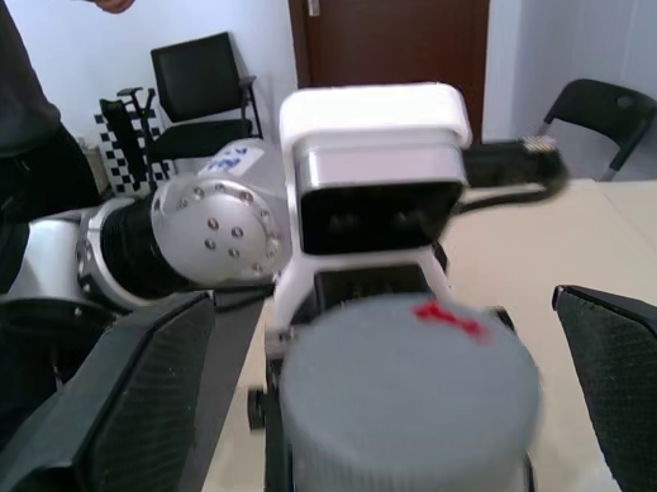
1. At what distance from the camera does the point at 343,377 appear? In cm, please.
7.9 cm
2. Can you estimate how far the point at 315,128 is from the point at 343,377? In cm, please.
6.0 cm
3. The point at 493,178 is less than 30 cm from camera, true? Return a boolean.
True
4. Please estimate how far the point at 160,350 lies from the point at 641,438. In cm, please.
7.3 cm
